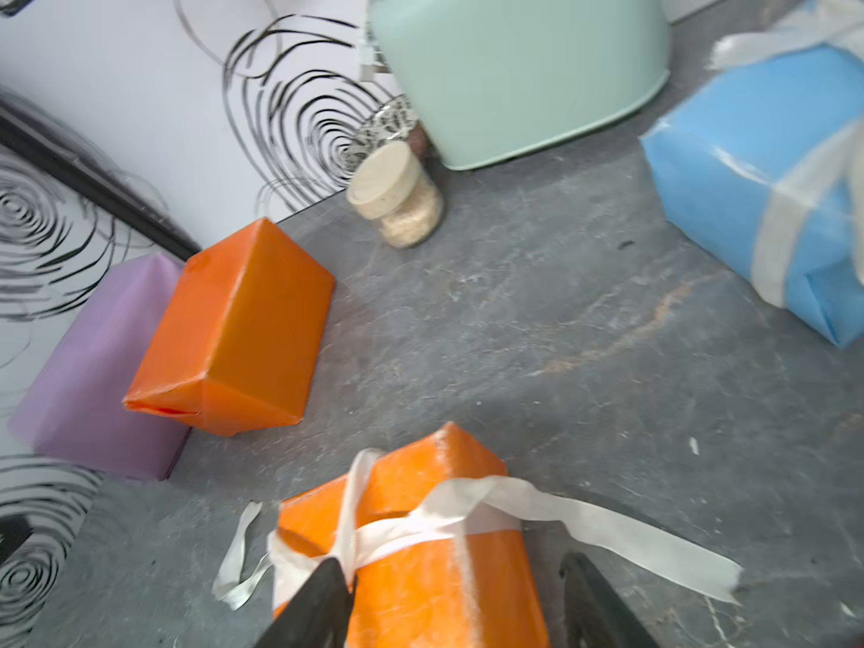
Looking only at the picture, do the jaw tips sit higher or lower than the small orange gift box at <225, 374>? Lower
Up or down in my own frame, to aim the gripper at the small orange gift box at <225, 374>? Down
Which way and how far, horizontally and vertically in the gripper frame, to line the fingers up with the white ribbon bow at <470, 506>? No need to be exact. Right by 0.01 metres / down by 0.06 metres
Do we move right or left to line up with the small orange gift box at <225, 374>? Left
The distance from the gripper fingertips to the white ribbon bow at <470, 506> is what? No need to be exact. 0.10 metres
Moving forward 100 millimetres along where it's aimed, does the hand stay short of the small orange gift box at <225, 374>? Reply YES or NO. YES
